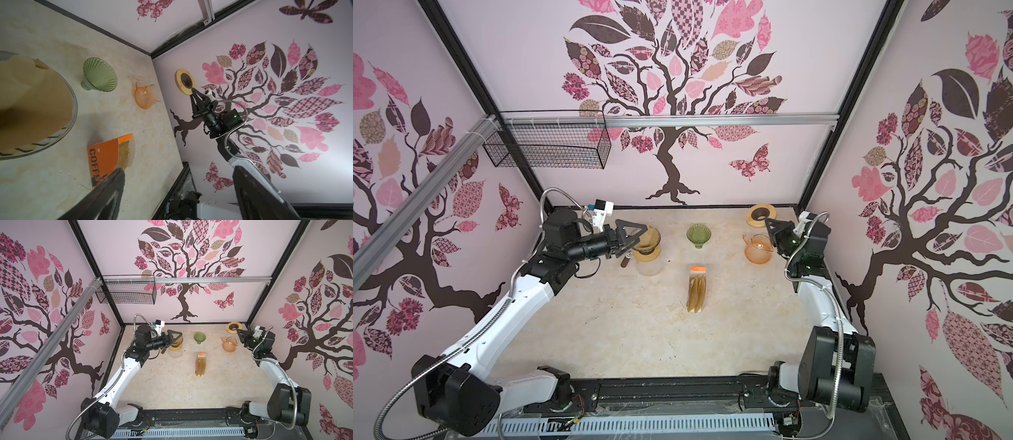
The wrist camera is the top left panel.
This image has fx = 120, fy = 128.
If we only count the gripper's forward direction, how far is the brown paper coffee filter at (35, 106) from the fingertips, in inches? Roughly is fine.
Estimated 4 in.
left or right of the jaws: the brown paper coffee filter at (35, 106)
Easy: left.
